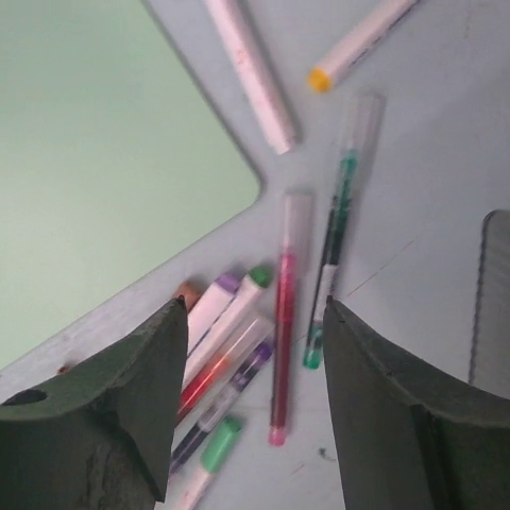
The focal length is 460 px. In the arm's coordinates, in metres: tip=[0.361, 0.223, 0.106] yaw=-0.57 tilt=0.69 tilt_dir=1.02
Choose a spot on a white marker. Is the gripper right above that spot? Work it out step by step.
White marker: pixel (240, 47)
Spot straight below the gripper: (257, 252)
Error right in the picture ≈ -0.008 m
Error up in the picture ≈ 0.097 m
Picture right, in the arm's axes = (cos(yaw), sin(yaw)) = (cos(-0.57), sin(-0.57)) = (0.842, -0.540)
Picture up, in the arm's axes = (-sin(yaw), cos(yaw)) = (0.540, 0.842)
Move = error right * picture right + error up * picture up = -0.008 * (0.842, -0.540) + 0.097 * (0.540, 0.842) = (0.046, 0.086) m
Goal = tip + move = (0.361, 0.223) + (0.046, 0.086) = (0.407, 0.309) m
Distance to move = sqrt(0.046^2 + 0.086^2) = 0.098 m
Lined up (within 0.02 m)? 0.098 >= 0.02, so no
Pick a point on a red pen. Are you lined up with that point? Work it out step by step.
Red pen: pixel (296, 204)
Spot straight below the gripper: (257, 252)
Error right in the picture ≈ 0.019 m
Error up in the picture ≈ 0.025 m
Picture right, in the arm's axes = (cos(yaw), sin(yaw)) = (cos(-0.57), sin(-0.57)) = (0.842, -0.540)
Picture up, in the arm's axes = (-sin(yaw), cos(yaw)) = (0.540, 0.842)
Move = error right * picture right + error up * picture up = 0.019 * (0.842, -0.540) + 0.025 * (0.540, 0.842) = (0.029, 0.011) m
Goal = tip + move = (0.361, 0.223) + (0.029, 0.011) = (0.390, 0.234) m
Distance to move = sqrt(0.029^2 + 0.011^2) = 0.031 m
Lined up (within 0.02 m)? 0.031 >= 0.02, so no
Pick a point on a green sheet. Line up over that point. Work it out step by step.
Green sheet: pixel (24, 162)
Spot straight below the gripper: (257, 252)
Error right in the picture ≈ -0.116 m
Error up in the picture ≈ 0.046 m
Picture right, in the arm's axes = (cos(yaw), sin(yaw)) = (cos(-0.57), sin(-0.57)) = (0.842, -0.540)
Picture up, in the arm's axes = (-sin(yaw), cos(yaw)) = (0.540, 0.842)
Move = error right * picture right + error up * picture up = -0.116 * (0.842, -0.540) + 0.046 * (0.540, 0.842) = (-0.073, 0.101) m
Goal = tip + move = (0.361, 0.223) + (-0.073, 0.101) = (0.288, 0.324) m
Distance to move = sqrt((-0.073)^2 + 0.101^2) = 0.125 m
Lined up before moving (within 0.02 m)? 0.125 >= 0.02, so no
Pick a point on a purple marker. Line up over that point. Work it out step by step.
Purple marker: pixel (231, 390)
Spot straight below the gripper: (257, 252)
Error right in the picture ≈ -0.014 m
Error up in the picture ≈ -0.076 m
Picture right, in the arm's axes = (cos(yaw), sin(yaw)) = (cos(-0.57), sin(-0.57)) = (0.842, -0.540)
Picture up, in the arm's axes = (-sin(yaw), cos(yaw)) = (0.540, 0.842)
Move = error right * picture right + error up * picture up = -0.014 * (0.842, -0.540) + (-0.076) * (0.540, 0.842) = (-0.053, -0.056) m
Goal = tip + move = (0.361, 0.223) + (-0.053, -0.056) = (0.308, 0.167) m
Distance to move = sqrt((-0.053)^2 + (-0.056)^2) = 0.077 m
Lined up before moving (within 0.02 m)? 0.077 >= 0.02, so no
